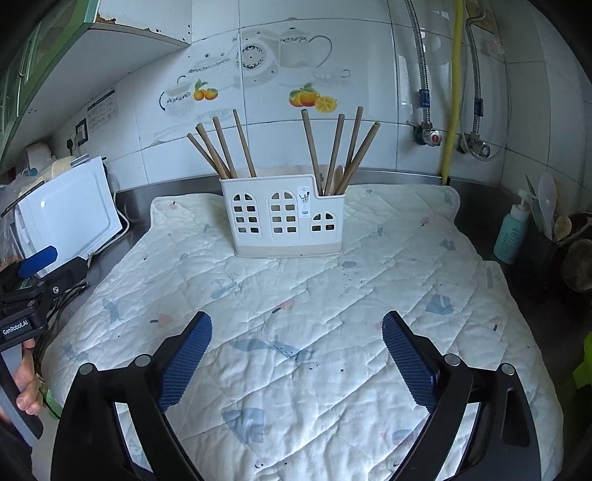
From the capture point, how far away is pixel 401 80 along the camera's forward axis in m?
0.339

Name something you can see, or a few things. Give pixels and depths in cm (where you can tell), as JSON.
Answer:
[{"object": "white plastic utensil holder", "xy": [285, 221], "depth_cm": 35.6}, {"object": "teal bottle", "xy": [512, 231]}, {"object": "quilted mat", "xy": [296, 315], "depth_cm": 28.1}, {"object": "white appliance", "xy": [70, 214]}]

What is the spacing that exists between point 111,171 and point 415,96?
876 mm

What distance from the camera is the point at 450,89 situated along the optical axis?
12.48 inches

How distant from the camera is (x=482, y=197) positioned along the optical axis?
0.414 m

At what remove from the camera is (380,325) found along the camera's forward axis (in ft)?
0.835

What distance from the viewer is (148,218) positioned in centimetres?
58.9

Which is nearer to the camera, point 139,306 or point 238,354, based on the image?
point 238,354

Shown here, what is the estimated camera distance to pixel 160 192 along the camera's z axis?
53.8 cm

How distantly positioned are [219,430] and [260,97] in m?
0.557

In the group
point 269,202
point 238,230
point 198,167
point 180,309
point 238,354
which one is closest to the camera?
point 238,354

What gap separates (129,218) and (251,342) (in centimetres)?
64.2

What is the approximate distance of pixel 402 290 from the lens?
0.300 metres

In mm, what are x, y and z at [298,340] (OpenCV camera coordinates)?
(3, 102, 249)

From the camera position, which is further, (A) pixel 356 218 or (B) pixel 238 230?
(A) pixel 356 218

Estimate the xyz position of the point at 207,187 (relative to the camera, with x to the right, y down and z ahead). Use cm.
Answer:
(-21.4, -15.8, 51.0)

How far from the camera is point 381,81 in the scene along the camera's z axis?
35.0cm

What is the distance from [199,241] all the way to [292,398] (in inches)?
14.66
